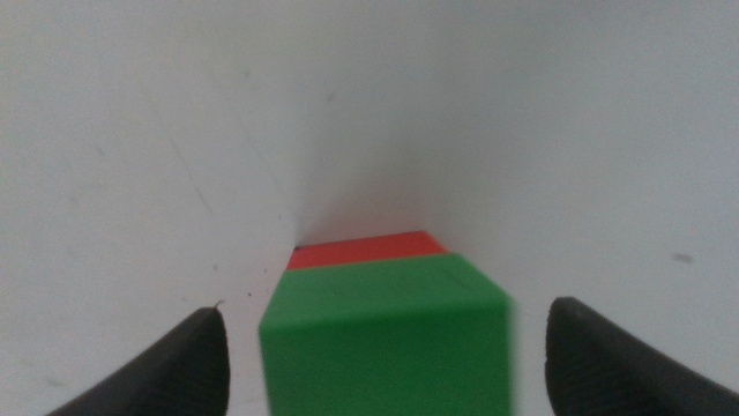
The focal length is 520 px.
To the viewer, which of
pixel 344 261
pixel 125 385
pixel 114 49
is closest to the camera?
pixel 125 385

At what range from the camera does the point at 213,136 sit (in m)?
0.19

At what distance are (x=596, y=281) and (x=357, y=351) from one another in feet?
0.44

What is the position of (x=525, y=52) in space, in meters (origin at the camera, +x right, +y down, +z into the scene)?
(0.056, -0.058, 0.193)

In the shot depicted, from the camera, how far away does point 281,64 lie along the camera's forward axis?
0.616 ft

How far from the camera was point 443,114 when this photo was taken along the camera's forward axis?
19.5 centimetres

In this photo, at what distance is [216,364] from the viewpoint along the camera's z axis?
10.9cm

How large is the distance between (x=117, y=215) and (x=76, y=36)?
0.06 meters

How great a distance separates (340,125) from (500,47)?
65 millimetres

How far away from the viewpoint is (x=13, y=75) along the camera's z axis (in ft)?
0.60

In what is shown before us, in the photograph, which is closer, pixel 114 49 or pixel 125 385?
pixel 125 385

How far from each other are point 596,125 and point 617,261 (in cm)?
5.4

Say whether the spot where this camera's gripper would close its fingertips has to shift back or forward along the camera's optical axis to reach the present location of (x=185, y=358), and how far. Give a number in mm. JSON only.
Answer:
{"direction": "back", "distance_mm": 25}

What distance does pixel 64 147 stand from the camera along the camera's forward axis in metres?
0.19

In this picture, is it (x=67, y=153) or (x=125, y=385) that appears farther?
(x=67, y=153)

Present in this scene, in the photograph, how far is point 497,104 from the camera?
0.20m

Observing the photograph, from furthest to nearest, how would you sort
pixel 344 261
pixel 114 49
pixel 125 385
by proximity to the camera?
1. pixel 114 49
2. pixel 344 261
3. pixel 125 385

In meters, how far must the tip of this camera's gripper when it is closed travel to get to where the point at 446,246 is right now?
0.09

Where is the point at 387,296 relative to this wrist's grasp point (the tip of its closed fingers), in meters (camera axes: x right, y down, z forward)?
(-0.001, -0.009, 0.003)

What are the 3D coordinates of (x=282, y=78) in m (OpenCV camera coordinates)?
(-0.033, -0.048, 0.188)

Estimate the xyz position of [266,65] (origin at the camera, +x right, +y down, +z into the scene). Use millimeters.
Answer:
(-39, -52, 187)

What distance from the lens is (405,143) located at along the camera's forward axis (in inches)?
7.70

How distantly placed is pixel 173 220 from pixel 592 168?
0.16 metres

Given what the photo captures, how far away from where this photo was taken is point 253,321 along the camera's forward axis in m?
0.20

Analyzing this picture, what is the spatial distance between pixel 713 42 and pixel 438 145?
0.11m

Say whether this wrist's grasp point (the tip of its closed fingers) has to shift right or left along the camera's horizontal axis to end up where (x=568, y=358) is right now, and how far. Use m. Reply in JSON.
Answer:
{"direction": "right", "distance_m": 0.035}
